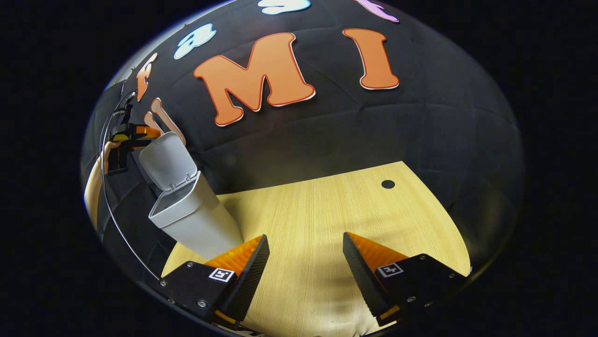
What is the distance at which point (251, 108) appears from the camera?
43.0 centimetres

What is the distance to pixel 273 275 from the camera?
0.329 meters

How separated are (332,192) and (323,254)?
27.3cm

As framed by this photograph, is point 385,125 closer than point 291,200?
Yes

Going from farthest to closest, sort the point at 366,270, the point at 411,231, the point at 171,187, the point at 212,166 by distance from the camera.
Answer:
the point at 212,166
the point at 171,187
the point at 411,231
the point at 366,270

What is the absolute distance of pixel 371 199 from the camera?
1.567ft

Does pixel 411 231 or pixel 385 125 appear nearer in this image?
pixel 411 231

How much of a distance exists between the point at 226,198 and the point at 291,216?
0.411m

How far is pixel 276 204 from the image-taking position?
1.933ft

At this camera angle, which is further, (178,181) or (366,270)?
(178,181)

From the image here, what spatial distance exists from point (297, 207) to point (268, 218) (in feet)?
0.402

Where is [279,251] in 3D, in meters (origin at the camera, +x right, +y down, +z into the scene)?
(-0.064, 0.276, 0.402)

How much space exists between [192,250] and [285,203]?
0.417 meters

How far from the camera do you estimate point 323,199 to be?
1.796 feet

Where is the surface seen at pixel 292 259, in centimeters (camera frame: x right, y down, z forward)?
(-2.0, 28.5, 36.8)

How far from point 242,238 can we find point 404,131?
76.8cm

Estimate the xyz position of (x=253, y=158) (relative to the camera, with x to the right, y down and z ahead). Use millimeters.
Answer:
(-181, -64, 566)

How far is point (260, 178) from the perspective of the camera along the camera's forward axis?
639 mm

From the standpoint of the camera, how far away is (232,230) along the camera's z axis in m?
0.436

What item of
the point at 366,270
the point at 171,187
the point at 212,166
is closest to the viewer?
the point at 366,270

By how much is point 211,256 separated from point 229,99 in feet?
1.994

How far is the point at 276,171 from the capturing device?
0.608 m

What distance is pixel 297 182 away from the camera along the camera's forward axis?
2.147 feet
